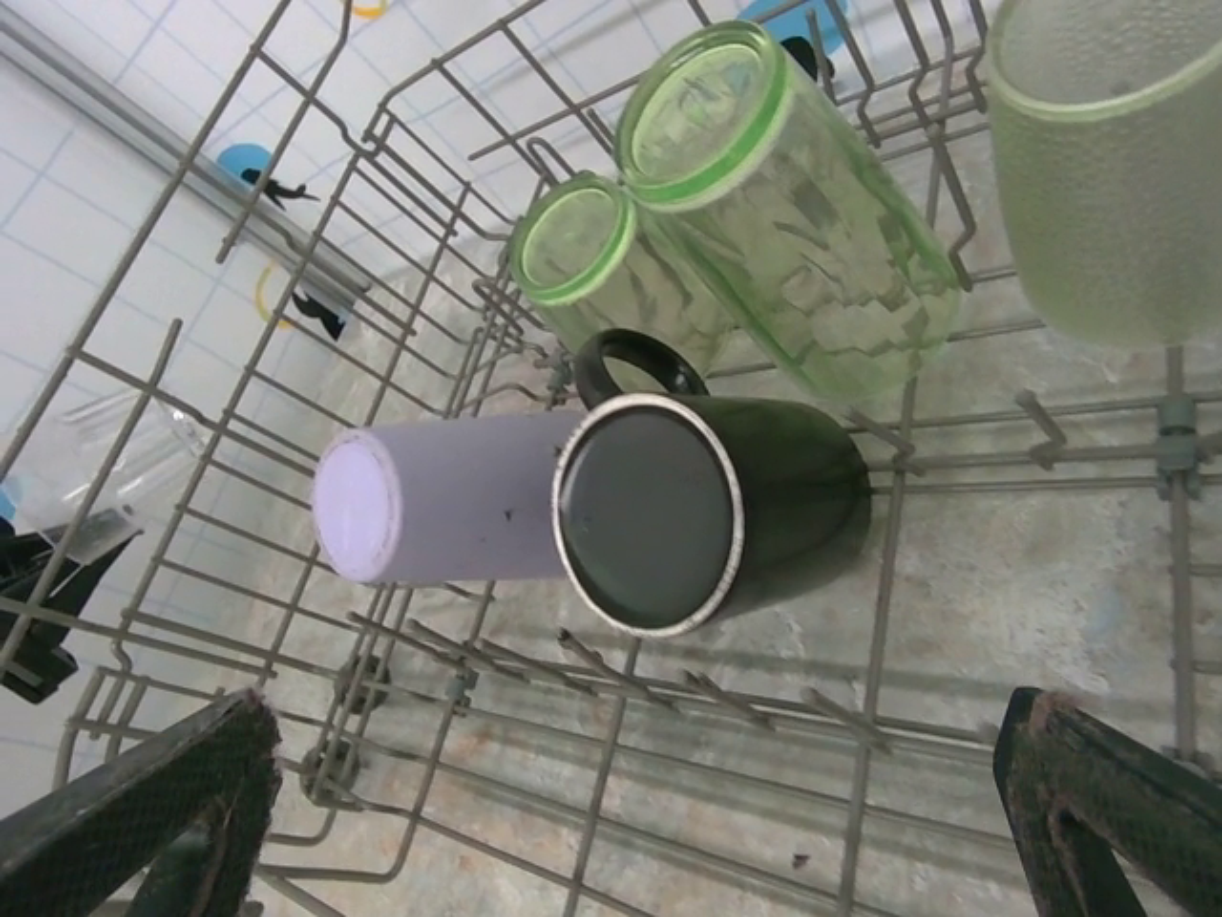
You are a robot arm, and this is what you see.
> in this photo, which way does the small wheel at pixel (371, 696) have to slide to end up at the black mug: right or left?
Right.
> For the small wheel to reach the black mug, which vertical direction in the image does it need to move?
Up.
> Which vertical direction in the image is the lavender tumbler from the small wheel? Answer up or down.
Up.
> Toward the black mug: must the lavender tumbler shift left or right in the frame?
Right.
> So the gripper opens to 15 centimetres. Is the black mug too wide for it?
No.
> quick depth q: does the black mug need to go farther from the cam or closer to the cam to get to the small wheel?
Farther.
